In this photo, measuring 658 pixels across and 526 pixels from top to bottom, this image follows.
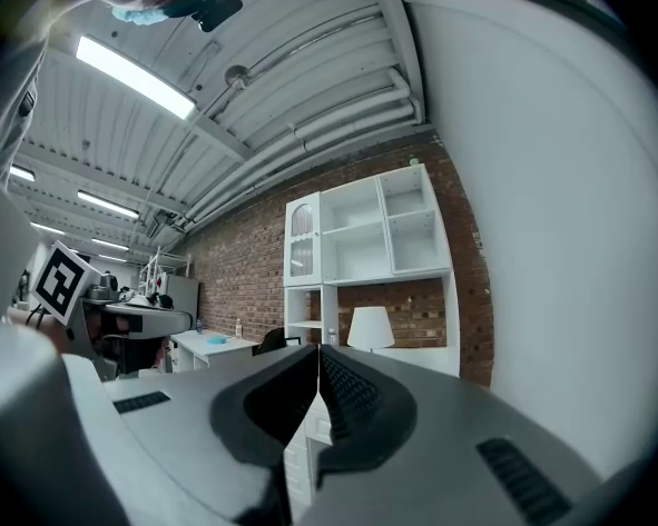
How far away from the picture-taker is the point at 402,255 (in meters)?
1.04

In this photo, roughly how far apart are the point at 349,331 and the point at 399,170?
1112 millimetres

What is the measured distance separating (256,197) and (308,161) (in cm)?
90.0

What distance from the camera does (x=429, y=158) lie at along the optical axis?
113.1cm

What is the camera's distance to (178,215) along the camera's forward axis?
2434 mm

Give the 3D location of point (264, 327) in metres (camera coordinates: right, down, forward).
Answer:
(-0.623, 0.628, 1.504)

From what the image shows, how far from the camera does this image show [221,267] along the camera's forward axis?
205.6 cm

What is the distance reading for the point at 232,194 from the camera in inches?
73.82

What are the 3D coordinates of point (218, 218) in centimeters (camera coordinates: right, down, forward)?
(-179.3, -73.7, 239.9)

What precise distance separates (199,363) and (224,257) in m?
1.40

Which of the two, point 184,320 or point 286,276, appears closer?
point 184,320

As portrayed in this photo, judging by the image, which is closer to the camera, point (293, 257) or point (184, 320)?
point (184, 320)

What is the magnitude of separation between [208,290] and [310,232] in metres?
2.01

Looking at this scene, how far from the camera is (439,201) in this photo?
1.05m

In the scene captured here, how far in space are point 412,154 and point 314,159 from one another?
90.7 centimetres

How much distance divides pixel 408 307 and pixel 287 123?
2017mm

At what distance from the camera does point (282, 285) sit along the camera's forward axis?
151.0cm

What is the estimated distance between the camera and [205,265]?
229.7 cm

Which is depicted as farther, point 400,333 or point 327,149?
point 327,149

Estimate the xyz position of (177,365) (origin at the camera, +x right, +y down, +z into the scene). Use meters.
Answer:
(-1.656, 1.130, 1.274)

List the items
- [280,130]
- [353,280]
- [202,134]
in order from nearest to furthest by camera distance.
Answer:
[353,280], [202,134], [280,130]

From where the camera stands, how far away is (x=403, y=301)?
1044mm

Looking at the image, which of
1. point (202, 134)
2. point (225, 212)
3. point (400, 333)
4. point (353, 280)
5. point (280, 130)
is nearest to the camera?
point (353, 280)
